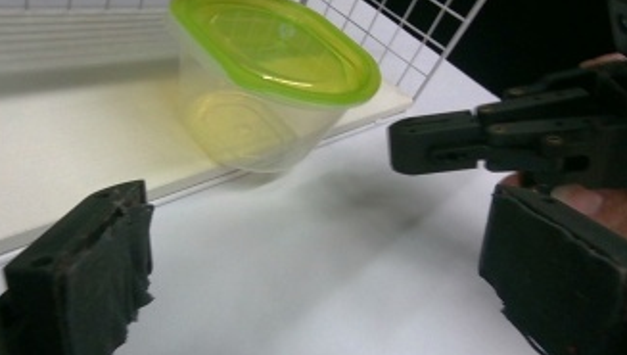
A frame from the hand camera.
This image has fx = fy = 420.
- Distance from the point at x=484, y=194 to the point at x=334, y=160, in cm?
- 13.4 cm.
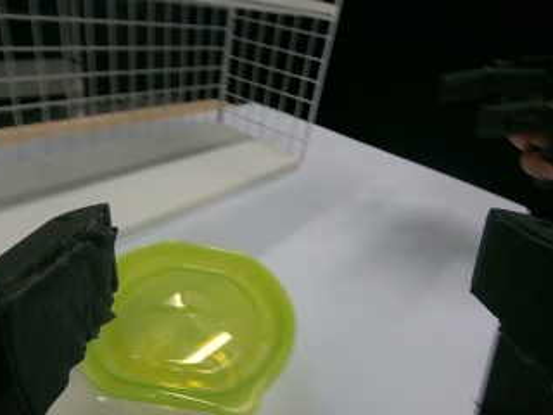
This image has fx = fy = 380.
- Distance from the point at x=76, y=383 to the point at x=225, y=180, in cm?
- 24.4 cm.
